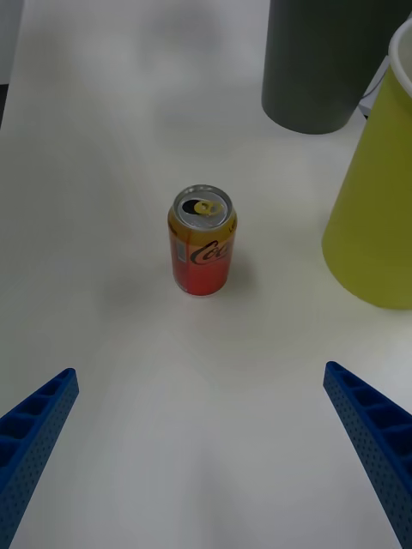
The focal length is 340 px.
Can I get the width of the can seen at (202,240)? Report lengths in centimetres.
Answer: Somewhere near 6.0 cm.
